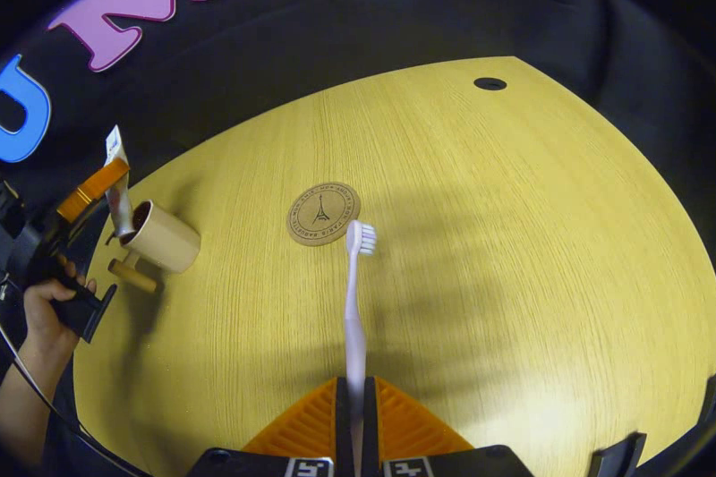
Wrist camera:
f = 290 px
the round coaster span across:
9 centimetres
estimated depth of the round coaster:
33 centimetres
